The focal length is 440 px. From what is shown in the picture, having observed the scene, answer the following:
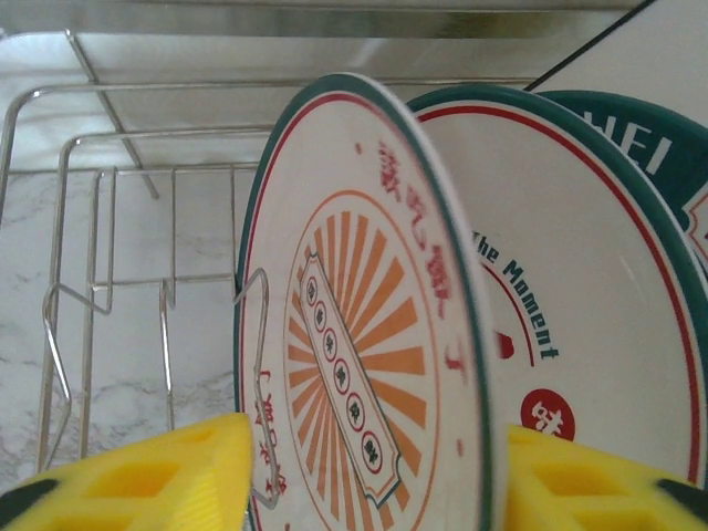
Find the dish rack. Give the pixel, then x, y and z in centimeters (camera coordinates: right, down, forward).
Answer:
[100, 222], at (-14.5, -2.6, 24.7)

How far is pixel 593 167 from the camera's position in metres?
0.100

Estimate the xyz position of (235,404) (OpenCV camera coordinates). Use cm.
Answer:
(-6.0, 6.9, 22.1)

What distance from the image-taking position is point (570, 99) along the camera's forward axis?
0.138 metres

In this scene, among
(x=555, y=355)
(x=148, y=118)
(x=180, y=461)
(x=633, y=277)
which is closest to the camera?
(x=180, y=461)

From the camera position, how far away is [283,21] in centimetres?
17.1

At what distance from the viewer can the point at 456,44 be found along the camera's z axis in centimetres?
19.2

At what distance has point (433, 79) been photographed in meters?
0.210

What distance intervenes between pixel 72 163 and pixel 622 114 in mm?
267

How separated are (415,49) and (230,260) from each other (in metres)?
0.146

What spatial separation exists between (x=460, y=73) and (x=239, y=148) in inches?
4.88

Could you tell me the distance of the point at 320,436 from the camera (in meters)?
0.152

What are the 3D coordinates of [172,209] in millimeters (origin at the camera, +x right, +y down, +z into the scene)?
(-105, -34, 251)

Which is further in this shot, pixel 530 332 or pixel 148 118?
pixel 148 118

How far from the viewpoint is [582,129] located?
3.98 inches

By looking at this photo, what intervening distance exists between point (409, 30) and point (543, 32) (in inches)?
2.41

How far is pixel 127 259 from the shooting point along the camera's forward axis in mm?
243

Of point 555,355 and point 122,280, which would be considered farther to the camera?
point 122,280
